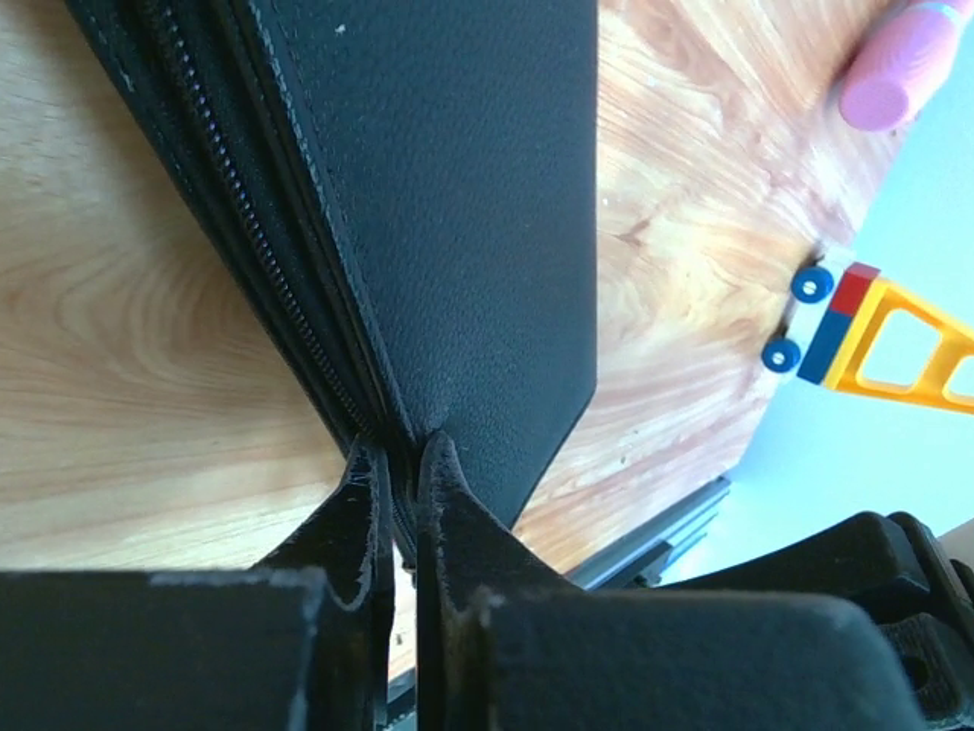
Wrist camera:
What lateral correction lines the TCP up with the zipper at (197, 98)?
31 mm to the left
